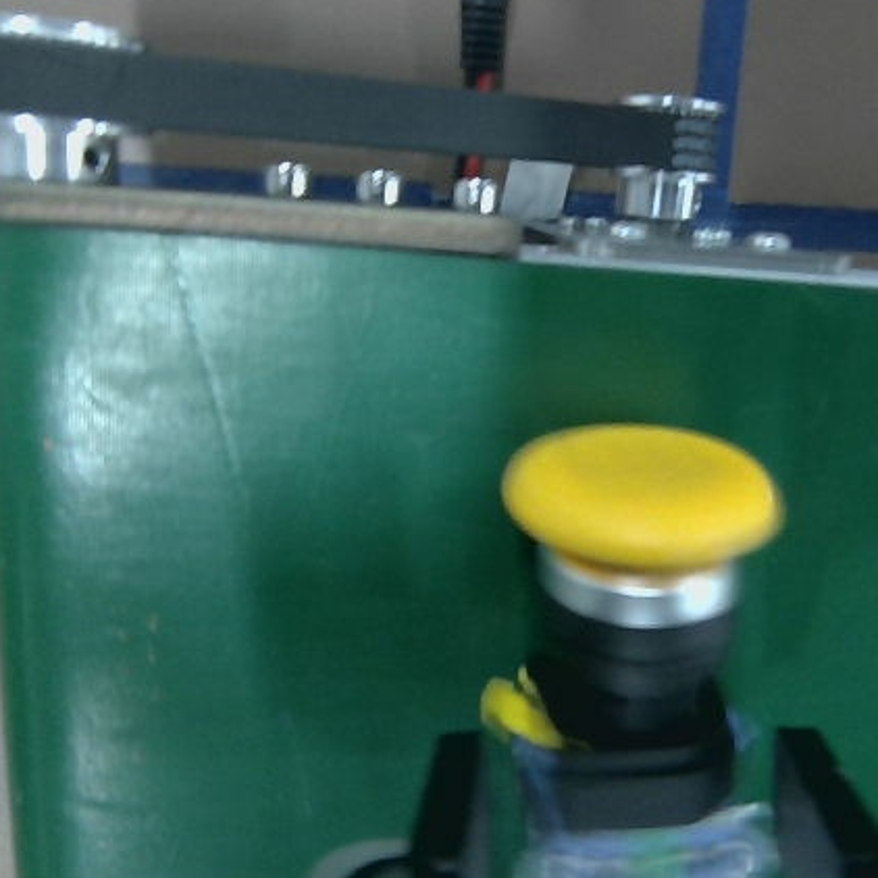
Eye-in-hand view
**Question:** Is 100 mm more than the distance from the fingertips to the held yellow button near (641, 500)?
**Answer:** yep

